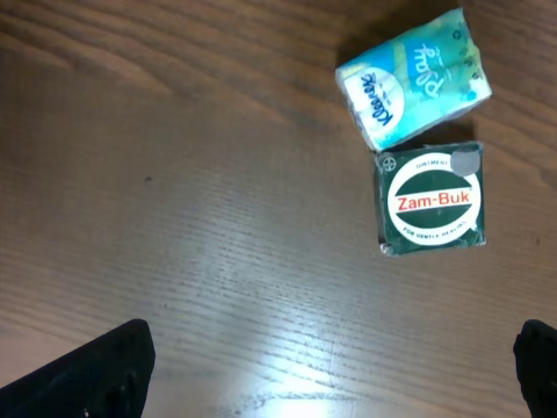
(1) To head to the teal tissue pack at pixel (x=414, y=83), should the green Zam-Buk box at pixel (x=427, y=178) move down or up in the image?
Solution: up
(2) Which way should the gripper move sideways to get away from the teal tissue pack at pixel (x=414, y=83), left or right?
Solution: left
(3) For the gripper to distance itself from the green Zam-Buk box at pixel (x=427, y=178), does it need to move left or right?
Solution: left
(4) Moving 0.26 m along the pointing direction, do the gripper's fingertips undershoot the teal tissue pack at pixel (x=414, y=83)?
Solution: nope
